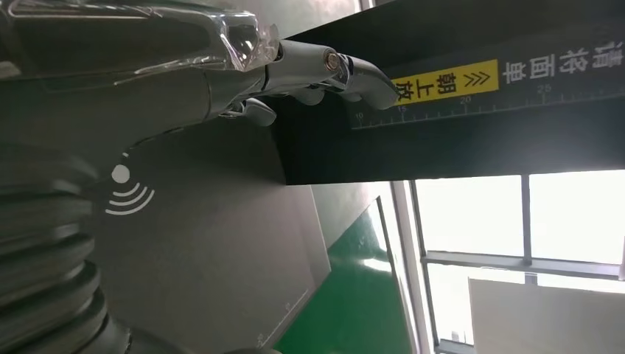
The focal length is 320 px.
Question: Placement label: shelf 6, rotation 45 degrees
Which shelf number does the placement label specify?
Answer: Shelf 6

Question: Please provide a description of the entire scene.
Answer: A jointed robotic hand extends from the left side of the view toward a dark panel bearing Chinese characters and a ruled scale. A large grey surface lies below the hand, with a green area beyond it. Bright windows are visible at the lower right, and the view appears to be rotated sideways.

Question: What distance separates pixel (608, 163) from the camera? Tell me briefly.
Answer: Roughly 21.3 centimetres from the viewpoint.

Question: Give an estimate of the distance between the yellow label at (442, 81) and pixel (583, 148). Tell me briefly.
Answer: ~10.7 centimetres

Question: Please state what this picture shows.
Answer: The picture shows a grey mechanical hand reaching toward a dark surface with printed markings, inside a room with a window.

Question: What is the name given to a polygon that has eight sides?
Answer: A polygon with eight sides is called an octagon.

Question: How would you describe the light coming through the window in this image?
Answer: Very bright and overexposed

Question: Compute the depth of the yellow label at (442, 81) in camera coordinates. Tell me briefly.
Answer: About 25.1 centimetres from the camera.

